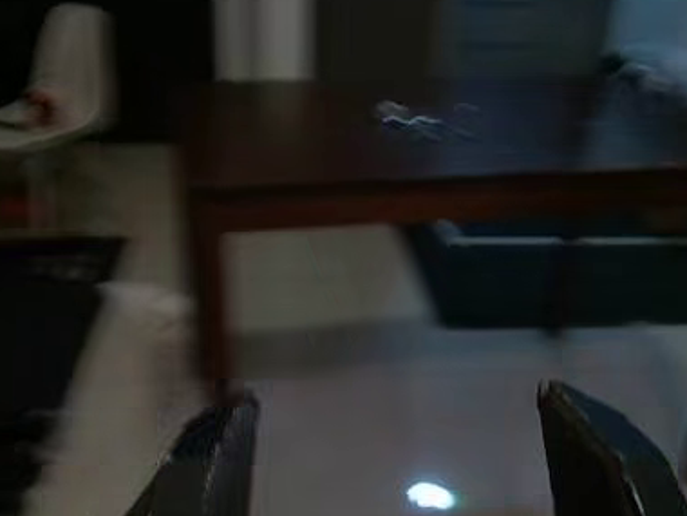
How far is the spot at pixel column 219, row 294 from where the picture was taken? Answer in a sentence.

Relative to the camera, the spot at pixel column 219, row 294 sits at a depth of 94.4cm.

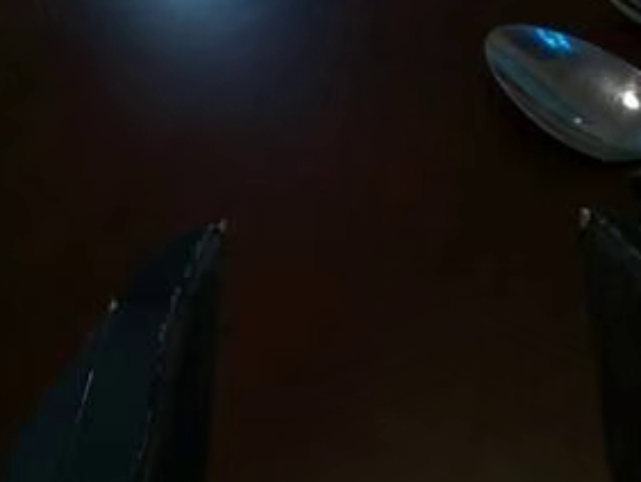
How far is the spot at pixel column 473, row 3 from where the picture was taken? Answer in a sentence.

Relative to the camera, the spot at pixel column 473, row 3 sits at a depth of 31.7cm.

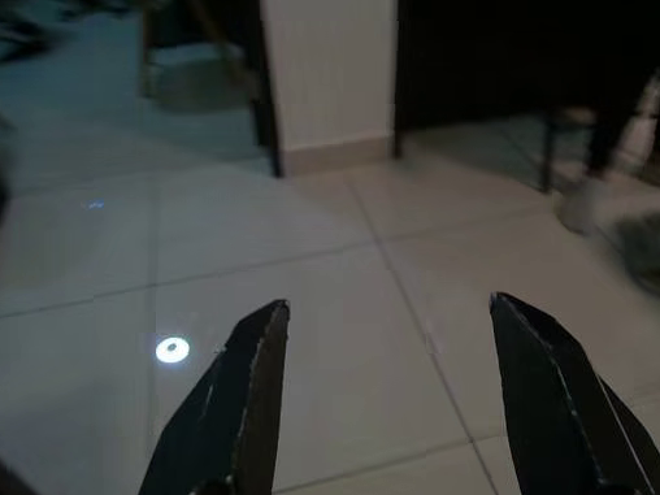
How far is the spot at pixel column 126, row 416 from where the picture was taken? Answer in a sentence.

Relative to the camera, the spot at pixel column 126, row 416 sits at a depth of 91.9cm.

